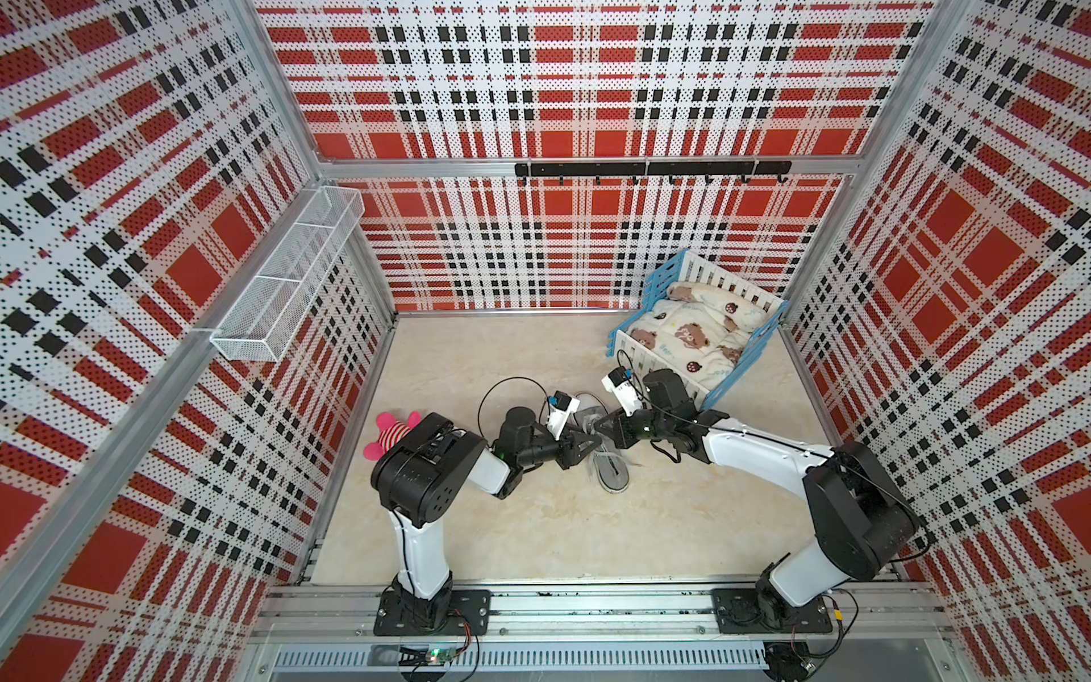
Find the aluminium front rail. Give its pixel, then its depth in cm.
(279, 616), 76.9 cm
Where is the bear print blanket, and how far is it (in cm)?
(704, 332), 104.1 cm
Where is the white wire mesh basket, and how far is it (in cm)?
(260, 328), 69.5 cm
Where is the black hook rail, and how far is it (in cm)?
(744, 169), 90.3 cm
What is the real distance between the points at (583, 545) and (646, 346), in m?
0.48
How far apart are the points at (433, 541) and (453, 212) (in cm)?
76.5
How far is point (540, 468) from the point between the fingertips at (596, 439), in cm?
13.7
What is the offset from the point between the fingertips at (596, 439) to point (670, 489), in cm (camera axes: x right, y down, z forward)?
15.8, 10.9, 0.1
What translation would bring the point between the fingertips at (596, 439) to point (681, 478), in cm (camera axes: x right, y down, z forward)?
18.7, 9.2, 1.9
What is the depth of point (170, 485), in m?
0.59
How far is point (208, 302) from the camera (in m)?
0.65
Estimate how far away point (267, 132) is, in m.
0.79
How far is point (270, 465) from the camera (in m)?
0.78
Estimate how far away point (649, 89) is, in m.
0.81
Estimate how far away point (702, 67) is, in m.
0.78
